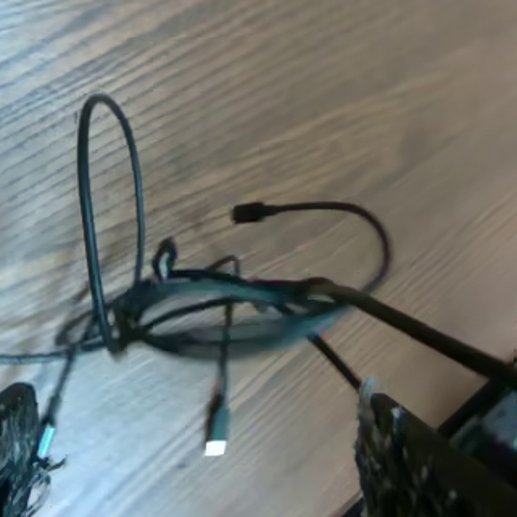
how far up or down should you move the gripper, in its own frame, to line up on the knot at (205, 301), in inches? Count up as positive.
-5.6

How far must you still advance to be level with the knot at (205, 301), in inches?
9.8

